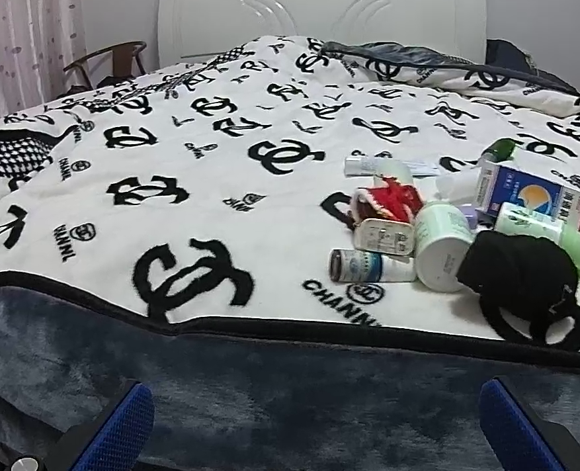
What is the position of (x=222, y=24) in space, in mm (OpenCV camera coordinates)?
(-383, -1165, 2007)

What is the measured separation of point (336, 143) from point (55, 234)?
394 mm

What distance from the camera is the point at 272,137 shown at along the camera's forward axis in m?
0.613

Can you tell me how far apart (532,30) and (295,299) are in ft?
8.076

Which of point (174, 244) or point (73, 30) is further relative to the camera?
point (73, 30)

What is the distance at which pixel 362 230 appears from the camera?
11.62 inches

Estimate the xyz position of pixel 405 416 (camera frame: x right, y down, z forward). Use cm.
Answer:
(6.2, 9.9, 20.1)

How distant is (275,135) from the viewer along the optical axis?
62.9cm

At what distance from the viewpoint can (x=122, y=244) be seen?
343mm

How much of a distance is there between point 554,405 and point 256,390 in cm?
18.0

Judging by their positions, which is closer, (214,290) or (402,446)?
(402,446)

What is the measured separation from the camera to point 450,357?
0.718ft

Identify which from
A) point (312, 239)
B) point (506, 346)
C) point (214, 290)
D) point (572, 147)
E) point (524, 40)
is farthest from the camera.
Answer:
point (524, 40)

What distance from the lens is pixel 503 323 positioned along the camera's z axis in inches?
9.47

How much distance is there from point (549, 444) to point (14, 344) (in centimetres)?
32.4

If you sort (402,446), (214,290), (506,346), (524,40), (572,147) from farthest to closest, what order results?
(524,40)
(572,147)
(214,290)
(506,346)
(402,446)

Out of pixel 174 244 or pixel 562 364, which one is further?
pixel 174 244

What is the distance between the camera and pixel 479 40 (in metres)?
1.836

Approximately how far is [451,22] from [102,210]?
2.085m

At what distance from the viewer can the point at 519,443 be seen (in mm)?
76

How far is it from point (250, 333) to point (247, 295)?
43 mm

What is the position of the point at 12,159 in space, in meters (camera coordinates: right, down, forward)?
(-0.418, -0.123, 0.501)

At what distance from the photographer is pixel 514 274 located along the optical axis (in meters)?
0.229
